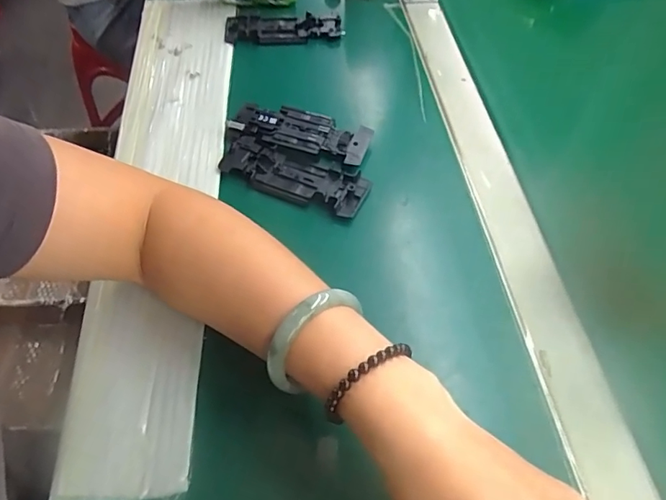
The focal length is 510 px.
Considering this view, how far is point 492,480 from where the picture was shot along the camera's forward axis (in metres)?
0.216

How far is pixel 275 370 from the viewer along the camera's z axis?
271 mm

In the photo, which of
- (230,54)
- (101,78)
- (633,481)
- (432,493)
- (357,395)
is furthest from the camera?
(101,78)

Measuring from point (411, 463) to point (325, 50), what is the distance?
0.463 m

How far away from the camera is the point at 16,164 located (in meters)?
0.253

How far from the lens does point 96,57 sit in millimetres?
1126

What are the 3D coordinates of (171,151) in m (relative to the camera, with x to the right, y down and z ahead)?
(-0.144, -0.088, 0.448)

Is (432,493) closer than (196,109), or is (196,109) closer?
(432,493)

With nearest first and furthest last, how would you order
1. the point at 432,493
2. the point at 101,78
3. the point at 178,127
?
the point at 432,493, the point at 178,127, the point at 101,78

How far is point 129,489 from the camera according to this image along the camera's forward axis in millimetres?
285

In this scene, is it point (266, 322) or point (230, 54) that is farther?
point (230, 54)

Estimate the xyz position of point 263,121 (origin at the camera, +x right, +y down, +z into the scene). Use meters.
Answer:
(-0.062, -0.115, 0.456)

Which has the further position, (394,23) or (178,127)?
(394,23)

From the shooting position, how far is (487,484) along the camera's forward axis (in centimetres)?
21.4

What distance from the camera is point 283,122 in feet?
1.488

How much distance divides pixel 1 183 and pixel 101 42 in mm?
868

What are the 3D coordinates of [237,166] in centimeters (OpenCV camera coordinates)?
(-8.1, -7.1, 43.0)

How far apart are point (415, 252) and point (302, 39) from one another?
0.865ft

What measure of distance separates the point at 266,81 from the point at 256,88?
1.4 centimetres

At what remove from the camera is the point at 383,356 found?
0.249 m

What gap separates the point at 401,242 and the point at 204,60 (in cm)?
28.5

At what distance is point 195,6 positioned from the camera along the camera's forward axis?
23.38 inches

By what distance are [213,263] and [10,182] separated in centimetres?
11.1
